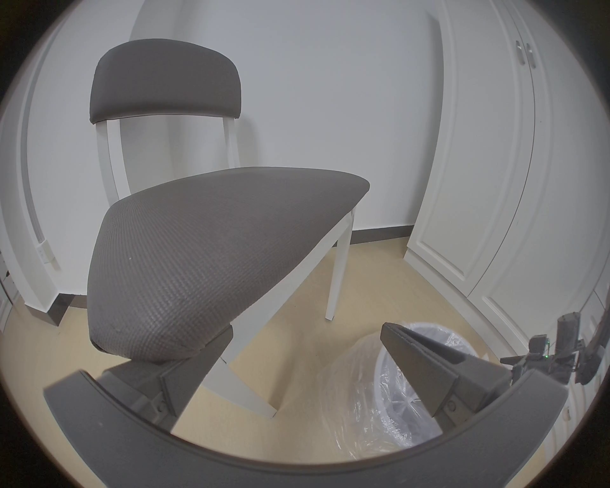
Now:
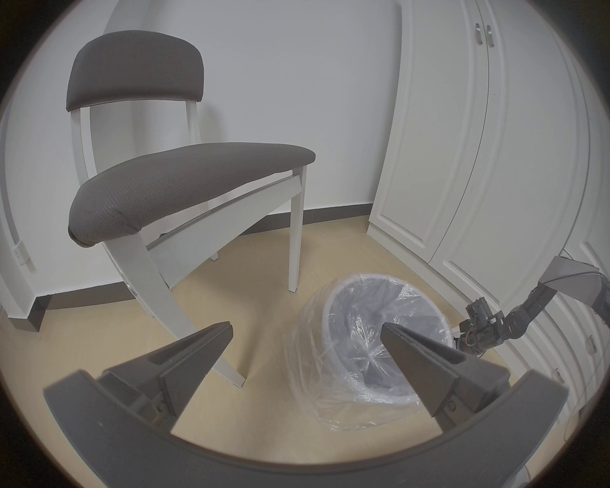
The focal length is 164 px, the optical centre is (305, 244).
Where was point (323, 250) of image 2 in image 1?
[360, 276]
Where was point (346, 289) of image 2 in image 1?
hidden
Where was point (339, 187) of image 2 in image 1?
[377, 209]
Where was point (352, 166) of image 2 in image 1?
[392, 187]
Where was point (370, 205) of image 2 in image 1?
[408, 228]
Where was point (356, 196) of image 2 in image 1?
[395, 217]
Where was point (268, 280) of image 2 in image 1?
[303, 307]
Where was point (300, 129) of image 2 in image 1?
[342, 148]
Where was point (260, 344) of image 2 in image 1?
[294, 376]
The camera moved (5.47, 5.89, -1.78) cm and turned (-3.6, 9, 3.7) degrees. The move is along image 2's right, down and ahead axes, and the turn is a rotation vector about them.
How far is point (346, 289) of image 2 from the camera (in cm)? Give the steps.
Match in image 1: hidden, so can't triangulate
Depth by eye ~ 28.7 cm
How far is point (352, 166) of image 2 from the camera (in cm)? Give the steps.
Match in image 1: (392, 187)
Lens distortion: too large to triangulate
Depth by eye ~ 87.5 cm
